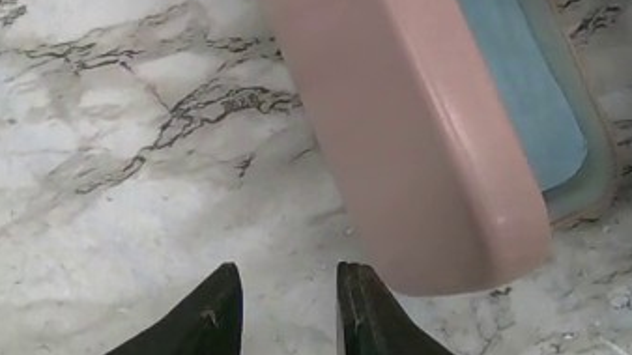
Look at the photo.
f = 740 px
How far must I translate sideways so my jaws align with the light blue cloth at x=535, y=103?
7.3 cm right
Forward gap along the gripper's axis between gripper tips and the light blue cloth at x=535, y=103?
Roughly 8.2 cm
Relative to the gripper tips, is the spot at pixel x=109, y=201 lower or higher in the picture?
Higher
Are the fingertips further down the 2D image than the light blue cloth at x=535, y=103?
Yes
